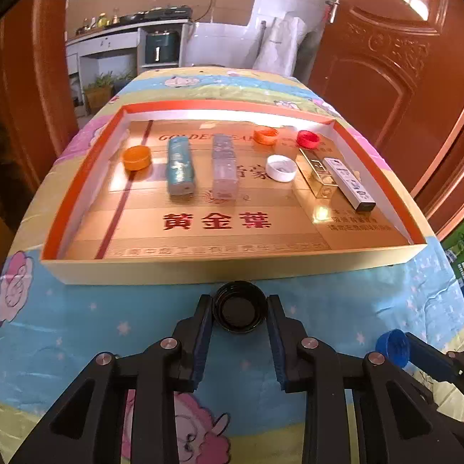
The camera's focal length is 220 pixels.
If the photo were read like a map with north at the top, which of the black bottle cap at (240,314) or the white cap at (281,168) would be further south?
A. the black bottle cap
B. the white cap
A
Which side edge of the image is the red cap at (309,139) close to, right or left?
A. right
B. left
A
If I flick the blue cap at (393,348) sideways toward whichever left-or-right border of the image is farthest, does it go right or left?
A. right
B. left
B
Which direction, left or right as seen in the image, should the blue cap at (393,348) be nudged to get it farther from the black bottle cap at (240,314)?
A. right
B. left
A
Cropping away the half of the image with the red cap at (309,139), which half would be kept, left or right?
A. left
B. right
A
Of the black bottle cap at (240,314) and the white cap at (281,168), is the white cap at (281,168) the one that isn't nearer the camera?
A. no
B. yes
B
